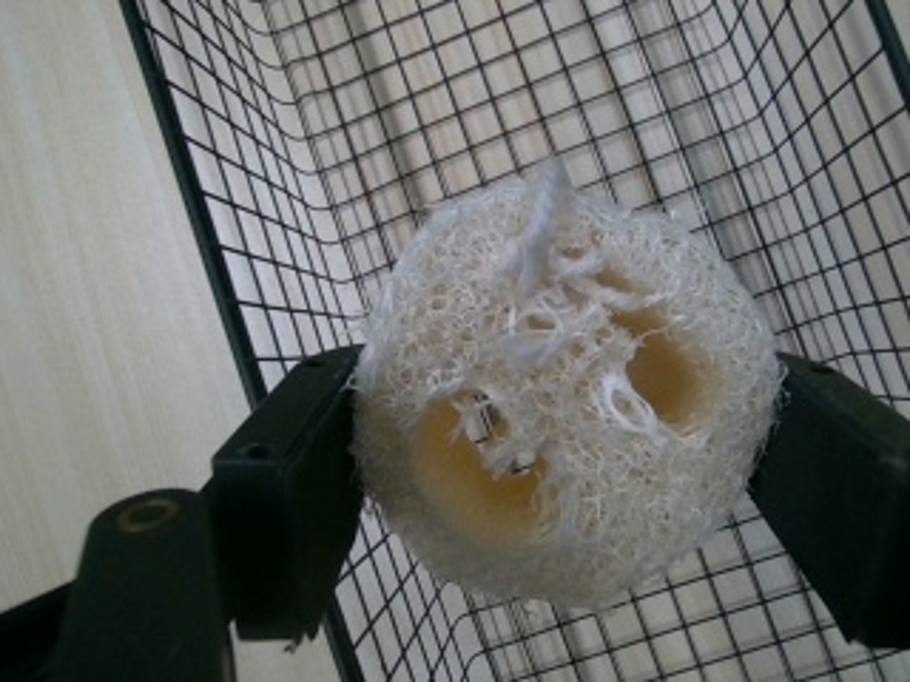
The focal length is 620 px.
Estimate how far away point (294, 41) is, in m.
0.21
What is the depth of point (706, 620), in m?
0.20
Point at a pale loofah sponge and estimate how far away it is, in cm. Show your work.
Pixel: (570, 376)
Endpoints: (469, 586), (646, 214)
Span in pixels = √((646 − 469)² + (586 − 214)²) = 412 px
True span ≈ 5.6 cm
Depth = focal length × true span / span in pixels = 620 × 5.6 / 412 = 8.4 cm
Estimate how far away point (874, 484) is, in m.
0.07
